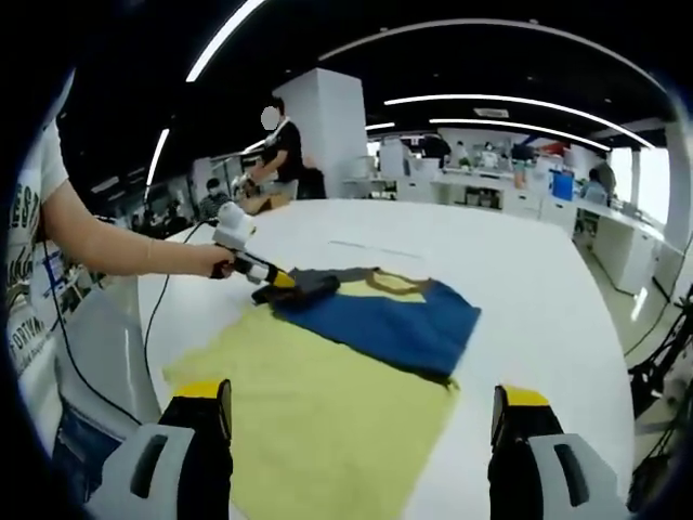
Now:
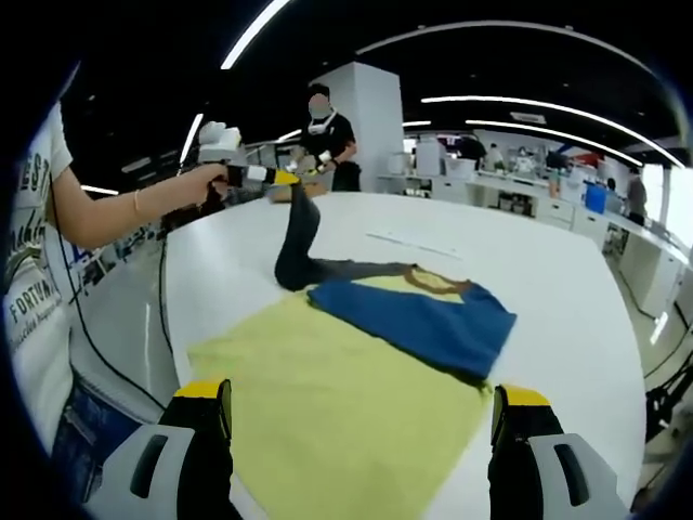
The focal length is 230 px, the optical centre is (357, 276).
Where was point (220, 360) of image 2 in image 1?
[197, 375]
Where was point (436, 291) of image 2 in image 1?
[398, 293]
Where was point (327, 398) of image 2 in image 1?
[297, 405]
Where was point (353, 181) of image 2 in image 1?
[318, 188]
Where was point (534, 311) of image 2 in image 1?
[500, 301]
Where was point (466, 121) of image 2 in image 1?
[429, 121]
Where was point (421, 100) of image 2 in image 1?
[384, 102]
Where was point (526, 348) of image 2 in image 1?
[493, 340]
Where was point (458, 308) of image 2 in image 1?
[420, 307]
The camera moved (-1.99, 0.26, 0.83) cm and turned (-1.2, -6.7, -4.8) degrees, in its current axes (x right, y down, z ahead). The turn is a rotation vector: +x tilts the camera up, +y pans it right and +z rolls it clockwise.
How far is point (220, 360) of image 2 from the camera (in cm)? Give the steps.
In image 1: (197, 375)
Lens distortion: too large to triangulate
Depth by eye ≈ 27.2 cm
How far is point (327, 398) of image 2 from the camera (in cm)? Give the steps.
In image 1: (297, 405)
Lens distortion: too large to triangulate
Depth by eye ≈ 22.0 cm
